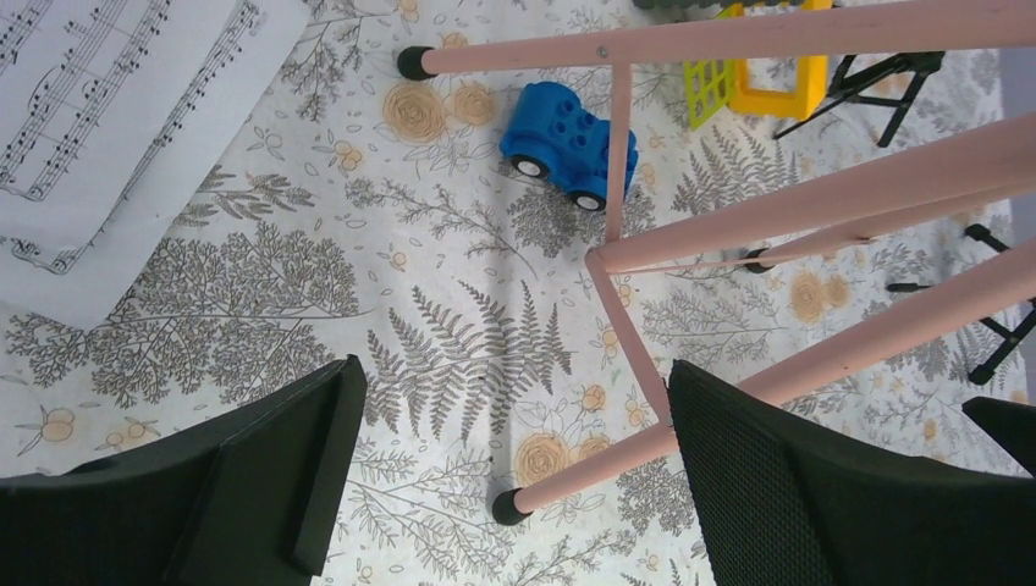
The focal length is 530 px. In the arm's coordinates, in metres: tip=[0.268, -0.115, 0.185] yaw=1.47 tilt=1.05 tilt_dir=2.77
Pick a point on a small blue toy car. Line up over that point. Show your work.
Small blue toy car: at (555, 137)
Going straight down, the gripper lands at: (388, 362)
Error right in the image ≈ 0.090 m
Error up in the image ≈ 0.138 m
Image right, in the arm's axes = (cos(yaw), sin(yaw)) = (cos(1.47), sin(1.47)) = (0.101, 0.995)
Image up, in the arm's axes = (-sin(yaw), cos(yaw)) = (-0.995, 0.101)
Move = error right × image right + error up × image up = 0.090 × (0.101, 0.995) + 0.138 × (-0.995, 0.101) = (-0.128, 0.103) m
Goal = tip + move = (0.268, -0.115) + (-0.128, 0.103) = (0.140, -0.012) m
Distance to move = √((-0.128)² + 0.103²) = 0.164 m
Lined up before moving (within 0.02 m)? 0.164 ≥ 0.02, so no
